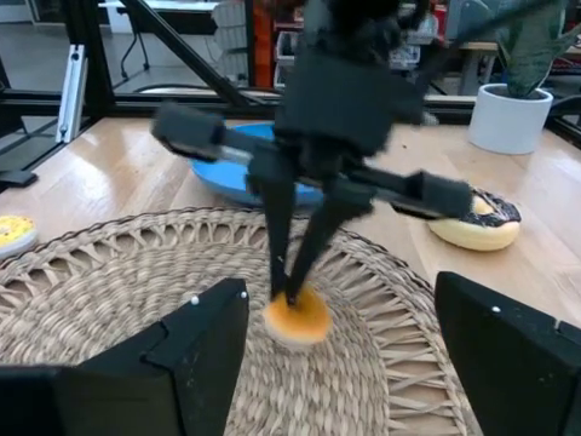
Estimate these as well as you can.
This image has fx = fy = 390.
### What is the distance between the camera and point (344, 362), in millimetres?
229 millimetres

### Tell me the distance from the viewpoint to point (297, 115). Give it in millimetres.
195 millimetres

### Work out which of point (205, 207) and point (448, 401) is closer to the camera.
point (448, 401)

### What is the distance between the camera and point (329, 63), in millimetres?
180 millimetres

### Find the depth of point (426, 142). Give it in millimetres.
566 millimetres

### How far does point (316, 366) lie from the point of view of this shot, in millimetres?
227 millimetres

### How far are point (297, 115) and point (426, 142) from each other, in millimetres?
423 millimetres

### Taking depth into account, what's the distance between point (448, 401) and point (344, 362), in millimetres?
60 millimetres

